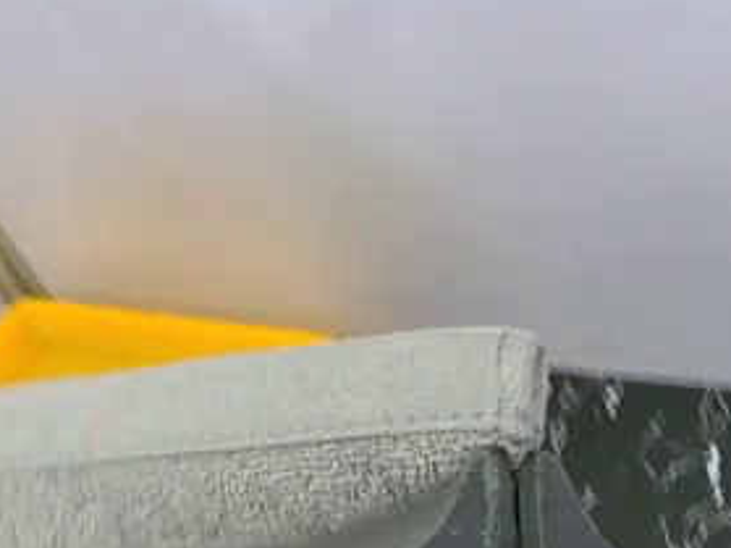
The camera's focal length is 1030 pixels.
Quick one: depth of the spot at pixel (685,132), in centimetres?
68.4 centimetres.

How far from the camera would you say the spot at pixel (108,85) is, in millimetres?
870 millimetres.

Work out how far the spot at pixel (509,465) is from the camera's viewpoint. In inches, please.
5.2 inches.

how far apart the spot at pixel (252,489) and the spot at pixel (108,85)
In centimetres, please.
75.6 centimetres.

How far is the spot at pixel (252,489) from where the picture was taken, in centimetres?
15.9 centimetres.

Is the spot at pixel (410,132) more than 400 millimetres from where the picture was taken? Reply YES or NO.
YES.

